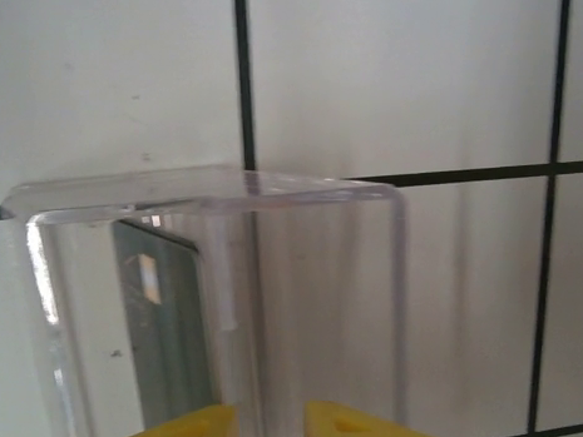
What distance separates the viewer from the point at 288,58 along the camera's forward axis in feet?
0.46

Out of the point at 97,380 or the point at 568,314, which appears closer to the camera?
the point at 97,380

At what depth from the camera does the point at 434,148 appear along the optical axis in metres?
0.16

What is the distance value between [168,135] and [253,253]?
4.2cm

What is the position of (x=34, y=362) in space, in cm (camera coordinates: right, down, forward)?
(-7.5, 4.2, 13.6)

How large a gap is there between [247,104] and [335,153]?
0.097 ft

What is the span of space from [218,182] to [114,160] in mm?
29

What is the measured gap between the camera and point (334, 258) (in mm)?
154

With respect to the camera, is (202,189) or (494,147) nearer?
(202,189)

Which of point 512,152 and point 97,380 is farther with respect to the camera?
point 512,152

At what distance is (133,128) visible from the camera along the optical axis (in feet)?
0.44

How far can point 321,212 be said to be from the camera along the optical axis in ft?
0.49

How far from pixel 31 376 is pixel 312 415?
3.88 inches

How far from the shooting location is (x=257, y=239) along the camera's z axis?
5.77 inches

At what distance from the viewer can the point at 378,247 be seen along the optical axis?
0.16 metres

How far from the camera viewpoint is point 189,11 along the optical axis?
13.2 centimetres

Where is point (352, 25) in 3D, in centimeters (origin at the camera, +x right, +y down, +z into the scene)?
(1.7, -5.4, 14.4)
